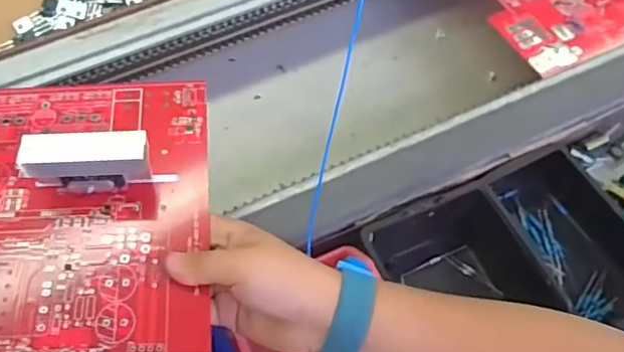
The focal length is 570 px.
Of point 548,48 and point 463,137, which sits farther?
point 548,48

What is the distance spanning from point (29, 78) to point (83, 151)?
0.270 meters

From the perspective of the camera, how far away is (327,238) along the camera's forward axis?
479 millimetres

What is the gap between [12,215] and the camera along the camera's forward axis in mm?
354

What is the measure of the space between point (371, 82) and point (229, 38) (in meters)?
0.187

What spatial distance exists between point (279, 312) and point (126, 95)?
196 millimetres

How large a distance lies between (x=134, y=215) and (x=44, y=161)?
69mm

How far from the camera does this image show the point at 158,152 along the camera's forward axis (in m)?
0.384

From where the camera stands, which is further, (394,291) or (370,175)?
(370,175)

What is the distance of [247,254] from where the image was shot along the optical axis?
335 mm

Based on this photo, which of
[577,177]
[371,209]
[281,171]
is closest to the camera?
[371,209]

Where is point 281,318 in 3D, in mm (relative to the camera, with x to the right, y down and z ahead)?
(-19, 81, 336)

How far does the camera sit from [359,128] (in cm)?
68.0

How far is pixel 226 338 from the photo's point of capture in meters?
0.438

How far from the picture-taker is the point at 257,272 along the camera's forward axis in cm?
33.1

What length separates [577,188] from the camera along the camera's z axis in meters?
0.567

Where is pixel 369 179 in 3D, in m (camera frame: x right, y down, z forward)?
(0.048, 0.002, 0.510)

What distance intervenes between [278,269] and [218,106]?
1.210ft

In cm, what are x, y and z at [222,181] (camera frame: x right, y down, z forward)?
(-9.9, 0.6, 62.1)

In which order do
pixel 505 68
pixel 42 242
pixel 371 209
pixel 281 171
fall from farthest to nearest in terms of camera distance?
pixel 505 68
pixel 281 171
pixel 371 209
pixel 42 242

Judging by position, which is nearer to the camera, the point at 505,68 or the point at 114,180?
the point at 114,180

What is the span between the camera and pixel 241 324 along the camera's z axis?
0.367 metres

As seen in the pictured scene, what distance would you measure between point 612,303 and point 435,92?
290 mm
